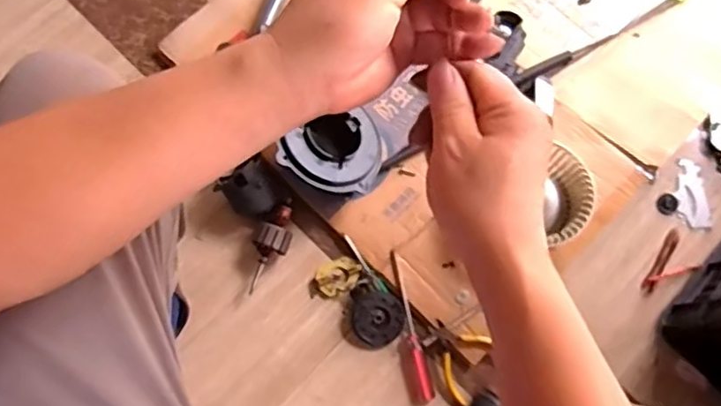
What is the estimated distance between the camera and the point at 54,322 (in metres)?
0.382

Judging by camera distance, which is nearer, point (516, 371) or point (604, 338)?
point (516, 371)

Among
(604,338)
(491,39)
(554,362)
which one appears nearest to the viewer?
(554,362)

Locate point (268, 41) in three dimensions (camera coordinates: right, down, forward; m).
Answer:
(-0.049, -0.085, 0.324)

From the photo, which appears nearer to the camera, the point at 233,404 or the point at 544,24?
the point at 233,404

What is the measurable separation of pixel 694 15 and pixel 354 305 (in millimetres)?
679

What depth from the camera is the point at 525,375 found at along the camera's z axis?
333 mm

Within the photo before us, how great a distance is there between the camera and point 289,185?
2.723 ft

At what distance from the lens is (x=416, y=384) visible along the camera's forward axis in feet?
2.675

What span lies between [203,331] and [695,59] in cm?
81.6

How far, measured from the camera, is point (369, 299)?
83.4cm

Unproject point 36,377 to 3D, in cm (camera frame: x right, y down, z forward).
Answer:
(-20.7, 11.2, 38.3)

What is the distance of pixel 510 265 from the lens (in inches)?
13.10

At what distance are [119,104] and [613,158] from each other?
0.752m

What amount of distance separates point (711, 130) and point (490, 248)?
768mm

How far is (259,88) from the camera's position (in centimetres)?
32.8

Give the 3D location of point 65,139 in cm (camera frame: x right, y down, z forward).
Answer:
(-15.5, -3.3, 31.5)

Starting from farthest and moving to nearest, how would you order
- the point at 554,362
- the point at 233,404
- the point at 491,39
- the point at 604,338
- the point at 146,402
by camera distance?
the point at 604,338 > the point at 233,404 > the point at 146,402 > the point at 491,39 > the point at 554,362

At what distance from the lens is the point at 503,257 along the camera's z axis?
33.4 centimetres

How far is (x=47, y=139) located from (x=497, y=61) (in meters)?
0.704

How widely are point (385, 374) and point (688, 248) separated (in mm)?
464

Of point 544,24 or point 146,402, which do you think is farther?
point 544,24

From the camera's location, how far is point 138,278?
0.417 meters
